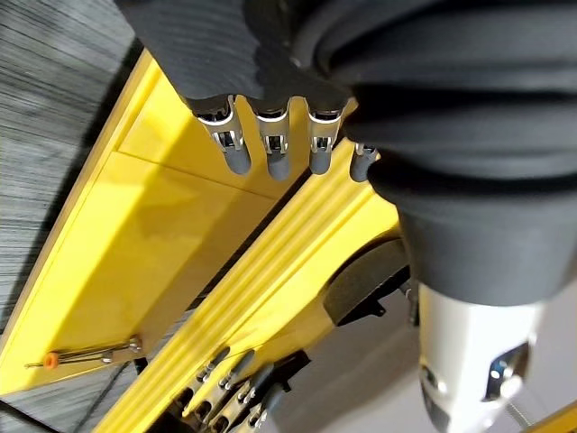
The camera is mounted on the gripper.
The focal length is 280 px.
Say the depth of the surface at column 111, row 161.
Around 43.8 centimeters

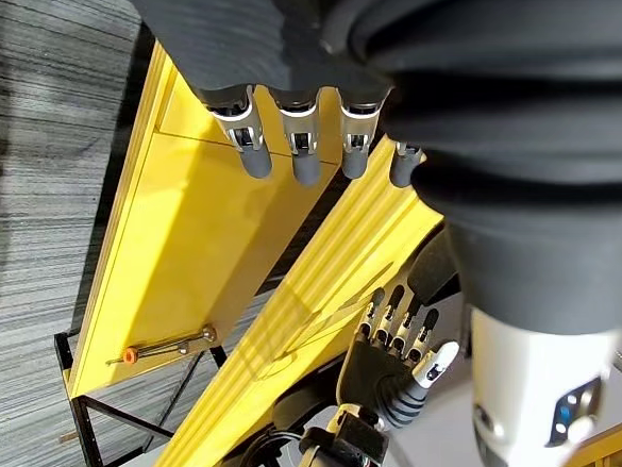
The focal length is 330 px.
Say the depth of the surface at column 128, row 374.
Around 90.4 centimeters

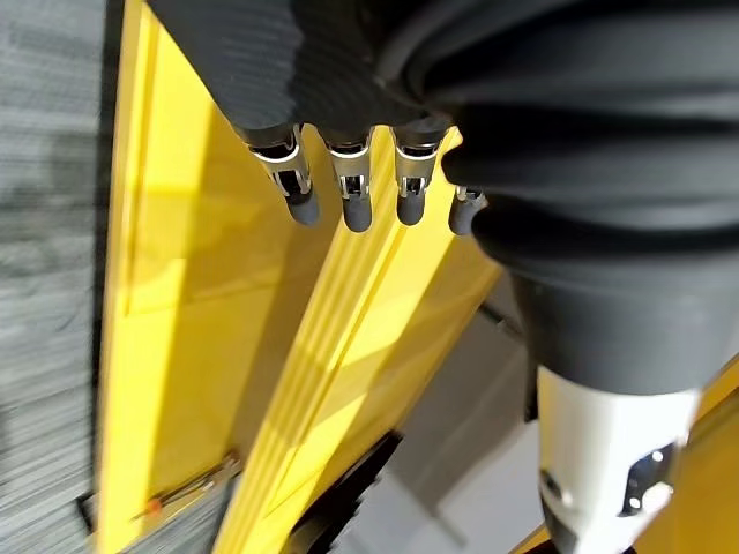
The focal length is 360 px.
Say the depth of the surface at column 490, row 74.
Around 5.4 centimeters

